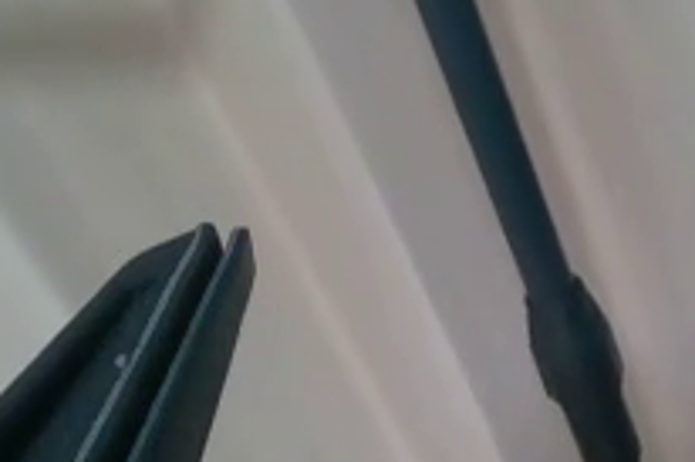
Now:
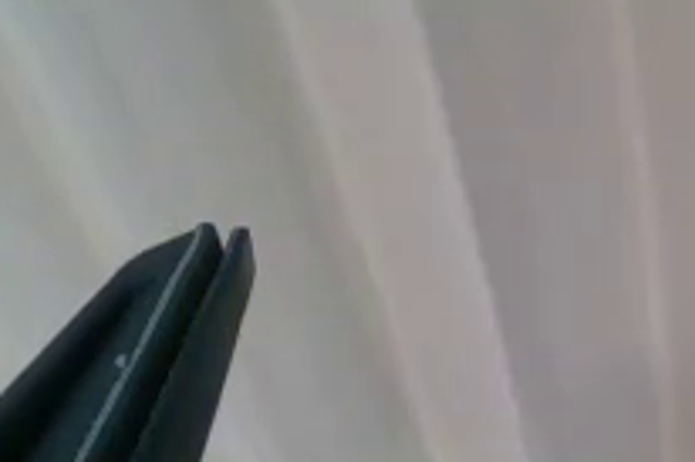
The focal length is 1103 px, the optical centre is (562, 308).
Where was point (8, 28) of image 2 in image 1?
out of view
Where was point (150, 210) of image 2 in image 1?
out of view
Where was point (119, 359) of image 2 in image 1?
on the gripper
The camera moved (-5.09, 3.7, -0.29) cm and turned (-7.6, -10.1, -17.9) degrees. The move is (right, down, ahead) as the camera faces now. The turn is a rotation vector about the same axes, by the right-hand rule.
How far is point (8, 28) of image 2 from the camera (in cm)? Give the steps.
In image 1: out of view, so can't triangulate
Depth by eye ≈ 66.1 cm
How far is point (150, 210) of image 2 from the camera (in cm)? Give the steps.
In image 1: out of view, so can't triangulate
Depth by eye ≈ 74.7 cm
